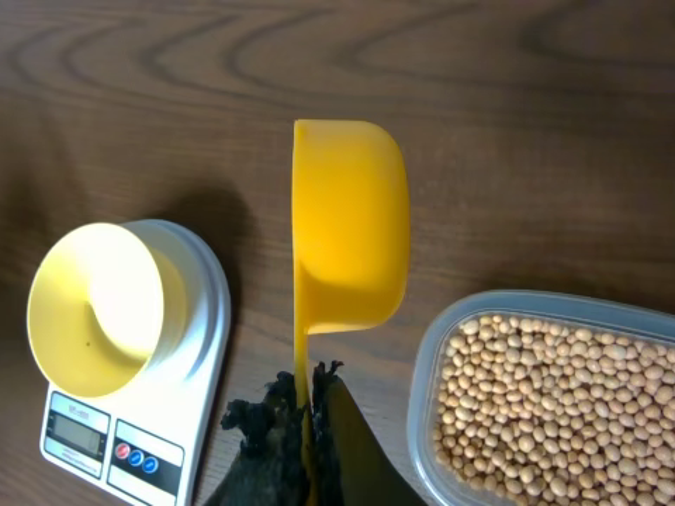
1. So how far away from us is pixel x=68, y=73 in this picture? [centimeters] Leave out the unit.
44.6
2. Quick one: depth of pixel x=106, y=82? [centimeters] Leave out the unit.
42.8
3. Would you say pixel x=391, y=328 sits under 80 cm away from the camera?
Yes
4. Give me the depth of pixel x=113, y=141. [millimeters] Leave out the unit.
415
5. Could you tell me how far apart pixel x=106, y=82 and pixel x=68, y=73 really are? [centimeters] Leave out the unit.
5.7
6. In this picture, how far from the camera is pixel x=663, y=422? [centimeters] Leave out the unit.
23.2
